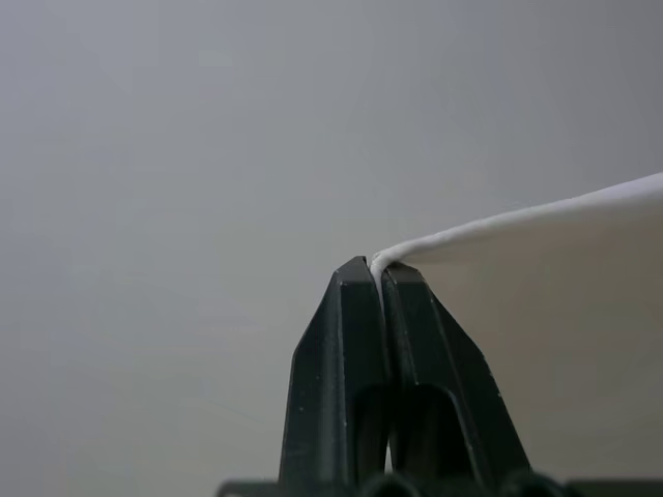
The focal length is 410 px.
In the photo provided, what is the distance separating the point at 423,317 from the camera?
0.069 meters

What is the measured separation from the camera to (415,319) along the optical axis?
69 millimetres

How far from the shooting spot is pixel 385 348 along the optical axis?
67 mm

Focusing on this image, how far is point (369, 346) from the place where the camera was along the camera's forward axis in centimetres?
6.5

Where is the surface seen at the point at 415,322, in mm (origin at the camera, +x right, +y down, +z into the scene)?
(14, 12, 68)

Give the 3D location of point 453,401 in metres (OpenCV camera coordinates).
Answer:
(0.018, 0.022, 0.060)

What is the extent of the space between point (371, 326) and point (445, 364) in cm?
1.3

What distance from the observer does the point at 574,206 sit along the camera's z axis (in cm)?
8.2

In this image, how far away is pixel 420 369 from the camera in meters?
0.062

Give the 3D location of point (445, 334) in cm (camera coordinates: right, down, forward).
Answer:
(1.9, 1.4, 6.6)

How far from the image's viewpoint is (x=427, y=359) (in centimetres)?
6.3

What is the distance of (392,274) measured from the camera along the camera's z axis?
8.1cm

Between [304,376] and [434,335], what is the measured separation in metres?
0.022

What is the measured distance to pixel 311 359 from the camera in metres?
0.063
